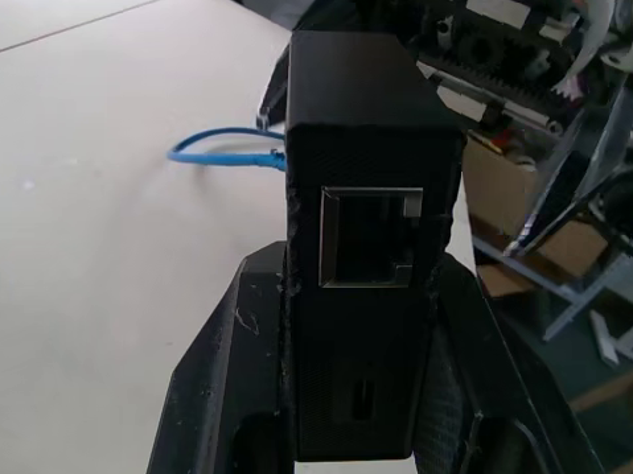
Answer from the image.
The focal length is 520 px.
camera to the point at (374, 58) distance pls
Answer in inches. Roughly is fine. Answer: The depth is 3 in.
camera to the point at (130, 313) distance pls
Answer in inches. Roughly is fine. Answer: The depth is 9 in.
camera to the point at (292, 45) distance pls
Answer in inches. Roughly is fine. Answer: The depth is 4 in.
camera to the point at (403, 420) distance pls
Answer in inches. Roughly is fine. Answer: The depth is 3 in.
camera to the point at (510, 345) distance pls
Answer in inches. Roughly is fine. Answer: The depth is 3 in.
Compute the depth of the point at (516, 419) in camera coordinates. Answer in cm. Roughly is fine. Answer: I'd estimate 6 cm.
